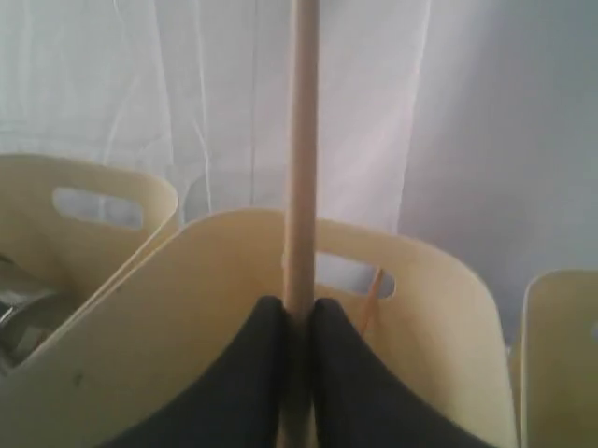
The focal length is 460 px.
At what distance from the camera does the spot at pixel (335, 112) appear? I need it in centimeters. 40.8 centimeters
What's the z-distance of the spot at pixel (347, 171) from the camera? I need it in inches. 17.0 inches
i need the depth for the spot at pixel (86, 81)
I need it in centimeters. 48.3 centimeters
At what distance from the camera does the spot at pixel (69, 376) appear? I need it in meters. 0.191 meters
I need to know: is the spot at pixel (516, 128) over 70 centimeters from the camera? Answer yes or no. no
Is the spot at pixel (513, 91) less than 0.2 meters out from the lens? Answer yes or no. no
